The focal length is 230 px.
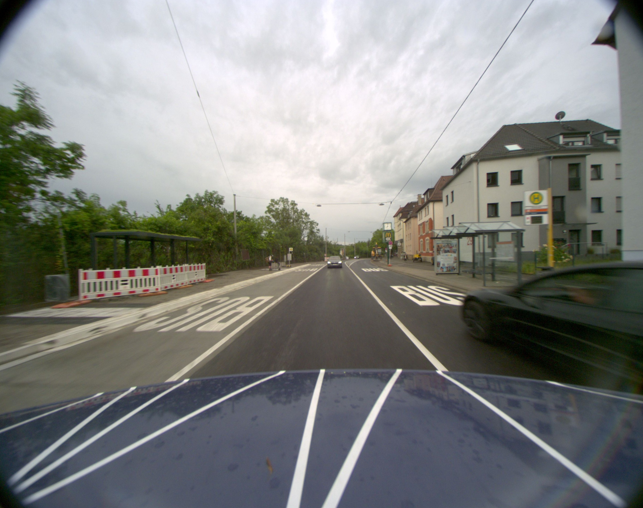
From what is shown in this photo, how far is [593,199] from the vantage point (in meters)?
19.6

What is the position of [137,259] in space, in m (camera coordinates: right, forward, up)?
(-10.74, 13.30, -0.32)

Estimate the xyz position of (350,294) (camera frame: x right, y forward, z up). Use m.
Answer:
(1.21, 9.36, -1.69)

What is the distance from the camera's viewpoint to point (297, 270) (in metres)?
26.0

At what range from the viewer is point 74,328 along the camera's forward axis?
5.23m

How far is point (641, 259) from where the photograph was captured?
8064mm

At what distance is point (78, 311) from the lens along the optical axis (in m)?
6.79

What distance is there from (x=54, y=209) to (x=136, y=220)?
6.76 metres

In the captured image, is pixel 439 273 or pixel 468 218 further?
pixel 468 218

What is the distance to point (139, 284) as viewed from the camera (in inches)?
487

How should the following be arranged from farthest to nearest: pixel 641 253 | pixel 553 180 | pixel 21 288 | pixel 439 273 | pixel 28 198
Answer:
pixel 553 180 > pixel 439 273 > pixel 28 198 > pixel 641 253 > pixel 21 288

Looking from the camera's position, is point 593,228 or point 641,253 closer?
point 641,253

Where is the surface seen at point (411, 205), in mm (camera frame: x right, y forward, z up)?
(28507, 71866, 15434)

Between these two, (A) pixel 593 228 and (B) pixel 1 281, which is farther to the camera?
(A) pixel 593 228

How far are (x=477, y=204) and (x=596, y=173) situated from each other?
991 centimetres

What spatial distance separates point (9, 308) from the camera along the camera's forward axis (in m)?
6.93

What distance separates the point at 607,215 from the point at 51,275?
36352 mm

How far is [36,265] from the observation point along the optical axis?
7765 millimetres

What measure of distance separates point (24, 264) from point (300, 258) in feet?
135

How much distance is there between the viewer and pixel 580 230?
62.6ft

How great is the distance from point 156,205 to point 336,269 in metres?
17.0

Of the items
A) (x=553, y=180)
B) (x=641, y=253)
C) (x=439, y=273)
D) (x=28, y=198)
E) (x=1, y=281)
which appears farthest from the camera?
(x=553, y=180)

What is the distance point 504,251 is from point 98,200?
21037 millimetres
